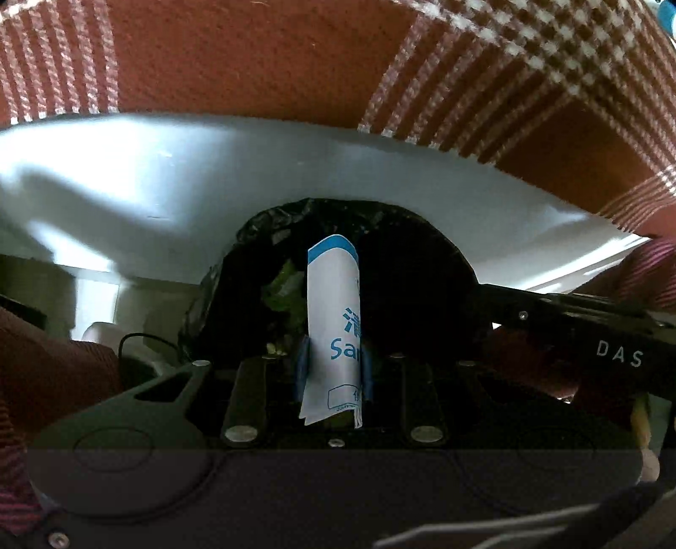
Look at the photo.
Input: In this image, is the rolled white-and-blue packet seen at 334,321 over 6.5 cm away from the camera? (Y/N)
Output: Y
Input: what is distance between the bench seen at 253,54 and the spot at 518,232
[centimetres] Reply in plain English.
Output: Just about 35.3 cm.
Input: quick check: the black bag seen at 422,261 or the bench seen at 253,54 closer to cam? Reply in plain English.
Output: The bench is the nearer one.
Input: i need the depth for the spot at 343,293
[centimetres] Reply in plain English.
Output: Around 15.1 cm.
Input: How far off is the rolled white-and-blue packet seen at 334,321 from the spot at 343,293 (centimetres)? Reply in plain English.
Output: Around 1.6 cm, point to point.
Input: How distant is the black bag seen at 422,261 from the spot at 584,147 (centimetres)? Reply in plain English.
Output: Just about 19.3 cm.
Input: How far do you reckon the spot at 380,114 is from the spot at 562,211 (centimetres)? Reply in plain English.
Output: They're about 27.4 cm apart.
Input: I need to know: is the spot at 562,211 over 50 cm from the camera? (Y/N)
Output: N
